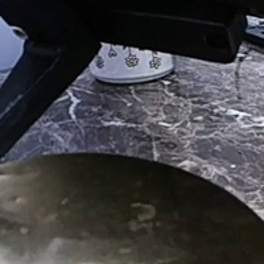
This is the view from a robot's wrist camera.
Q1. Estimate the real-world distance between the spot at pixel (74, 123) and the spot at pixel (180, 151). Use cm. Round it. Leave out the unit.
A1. 10

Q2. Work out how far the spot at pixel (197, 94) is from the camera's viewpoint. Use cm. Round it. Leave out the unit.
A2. 38

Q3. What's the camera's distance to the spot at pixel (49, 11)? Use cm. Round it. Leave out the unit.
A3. 13

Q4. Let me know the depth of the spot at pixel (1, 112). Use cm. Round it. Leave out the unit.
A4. 13

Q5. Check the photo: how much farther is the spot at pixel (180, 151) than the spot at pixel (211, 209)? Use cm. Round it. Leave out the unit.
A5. 19

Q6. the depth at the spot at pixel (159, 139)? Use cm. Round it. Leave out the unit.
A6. 31

